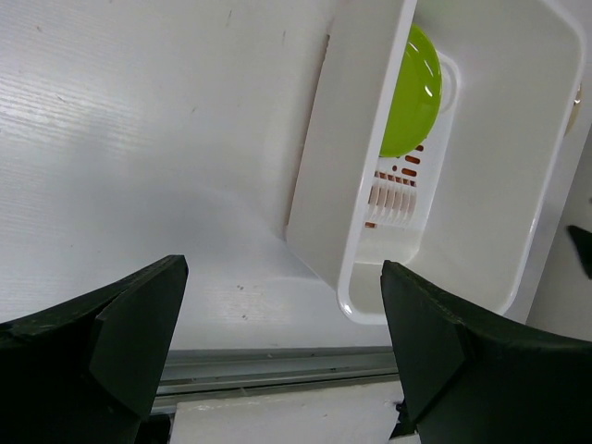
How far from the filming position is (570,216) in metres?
0.80

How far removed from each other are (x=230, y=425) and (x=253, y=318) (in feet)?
0.49

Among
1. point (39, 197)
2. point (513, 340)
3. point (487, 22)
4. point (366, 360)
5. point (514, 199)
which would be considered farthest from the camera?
point (366, 360)

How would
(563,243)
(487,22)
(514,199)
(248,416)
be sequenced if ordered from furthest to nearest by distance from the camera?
(563,243), (248,416), (514,199), (487,22)

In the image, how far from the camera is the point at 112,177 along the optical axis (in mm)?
353

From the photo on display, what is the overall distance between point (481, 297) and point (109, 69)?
48.7 cm

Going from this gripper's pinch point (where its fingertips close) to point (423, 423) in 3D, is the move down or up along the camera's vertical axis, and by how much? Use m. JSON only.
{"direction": "down", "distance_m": 0.038}

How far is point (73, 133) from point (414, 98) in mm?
373

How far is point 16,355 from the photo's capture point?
0.199ft

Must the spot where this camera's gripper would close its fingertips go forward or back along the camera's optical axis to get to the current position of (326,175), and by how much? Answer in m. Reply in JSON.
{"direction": "forward", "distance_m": 0.209}

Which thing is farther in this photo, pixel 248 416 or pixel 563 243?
pixel 563 243

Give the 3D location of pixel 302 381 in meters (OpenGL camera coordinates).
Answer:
(0.010, -0.232, -0.539)

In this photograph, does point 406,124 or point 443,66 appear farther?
point 443,66

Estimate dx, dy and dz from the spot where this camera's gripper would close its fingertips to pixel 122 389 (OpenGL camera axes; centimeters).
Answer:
(-4.1, -2.8, 5.2)

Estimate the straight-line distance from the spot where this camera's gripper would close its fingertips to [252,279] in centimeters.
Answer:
31.1

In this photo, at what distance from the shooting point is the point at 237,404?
1.570 feet

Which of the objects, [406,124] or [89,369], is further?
[406,124]

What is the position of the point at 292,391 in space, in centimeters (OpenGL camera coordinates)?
(-0.5, -24.0, -52.1)

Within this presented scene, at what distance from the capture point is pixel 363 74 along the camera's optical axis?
319mm

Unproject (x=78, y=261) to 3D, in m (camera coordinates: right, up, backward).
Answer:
(-0.215, -0.035, -0.355)

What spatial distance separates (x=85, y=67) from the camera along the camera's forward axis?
0.32 m

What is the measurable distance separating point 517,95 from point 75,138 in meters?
0.51

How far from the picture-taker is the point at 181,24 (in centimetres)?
35.3

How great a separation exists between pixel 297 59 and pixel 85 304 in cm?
39.4

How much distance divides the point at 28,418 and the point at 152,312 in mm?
50

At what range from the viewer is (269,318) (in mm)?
479

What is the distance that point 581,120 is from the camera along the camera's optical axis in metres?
0.74
